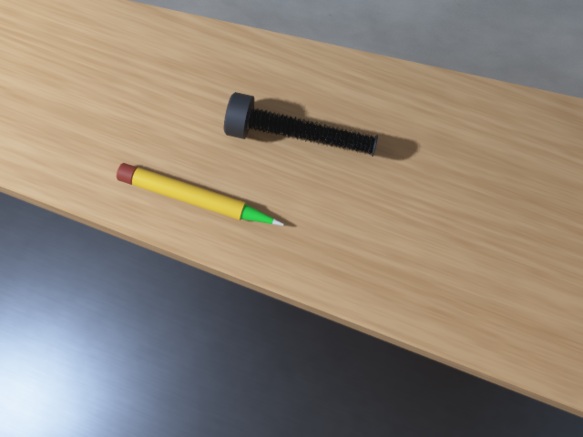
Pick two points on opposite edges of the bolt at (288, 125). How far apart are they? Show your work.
Physical size ≈ 10.3 cm
Opposite edges: (226, 112), (376, 145)
Apparent size = √((376 - 226)² + (145 - 112)²) = 154 px
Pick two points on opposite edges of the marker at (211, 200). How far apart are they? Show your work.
Physical size ≈ 11.8 cm
Opposite edges: (118, 170), (282, 224)
Apparent size = √((282 - 118)² + (224 - 170)²) = 173 px
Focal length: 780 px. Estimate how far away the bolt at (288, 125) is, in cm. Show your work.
Distance = focal length · physical size / apparent size = 780 · 10.3 / 154 = 52.2 cm
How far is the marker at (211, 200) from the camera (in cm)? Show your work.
Distance = focal length · physical size / apparent size = 780 · 11.8 / 173 = 53.2 cm
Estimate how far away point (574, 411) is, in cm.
51.7
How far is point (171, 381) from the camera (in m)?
1.32
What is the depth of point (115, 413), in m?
1.31
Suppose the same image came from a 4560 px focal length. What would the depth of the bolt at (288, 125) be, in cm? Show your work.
Distance = focal length · physical size / apparent size = 4560 · 10.3 / 154 = 305.0 cm
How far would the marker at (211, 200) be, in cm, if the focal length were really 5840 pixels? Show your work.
Distance = focal length · physical size / apparent size = 5840 · 11.8 / 173 = 398.3 cm
